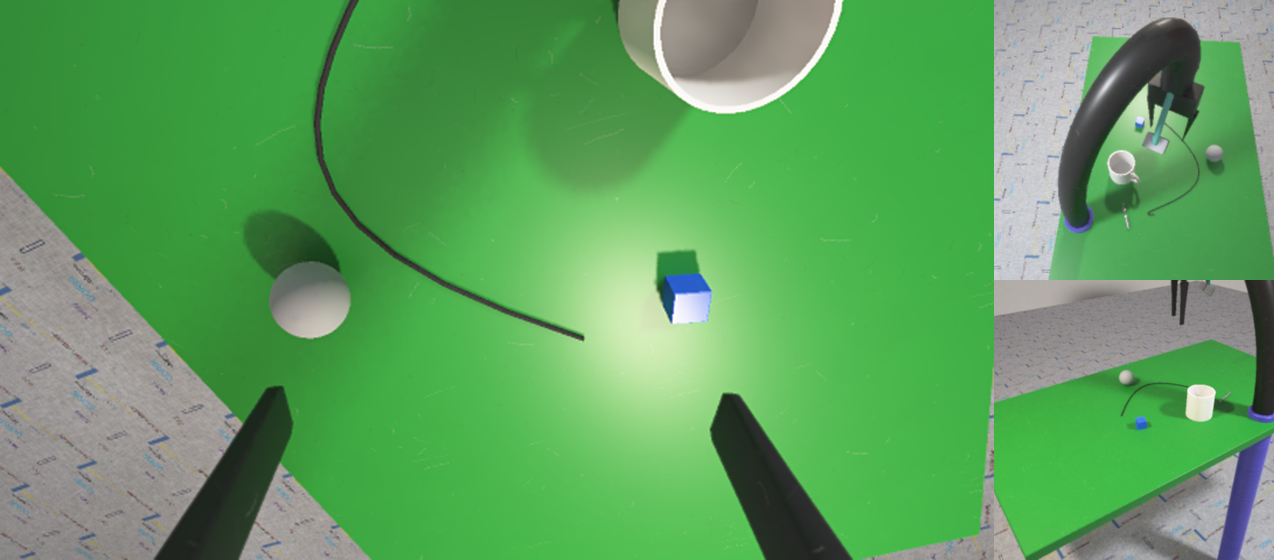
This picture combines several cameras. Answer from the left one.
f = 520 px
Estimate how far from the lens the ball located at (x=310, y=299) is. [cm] It's roughly 36.1 centimeters from the lens.
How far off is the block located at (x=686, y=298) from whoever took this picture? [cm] The camera is 38.7 centimeters from the block located at (x=686, y=298).
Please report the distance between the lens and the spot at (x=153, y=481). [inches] Around 73.4 inches.
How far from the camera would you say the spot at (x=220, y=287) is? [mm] The depth is 416 millimeters.
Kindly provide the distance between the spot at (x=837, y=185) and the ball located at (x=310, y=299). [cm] My estimate is 38.0 centimeters.
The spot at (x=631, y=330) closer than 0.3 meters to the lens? no
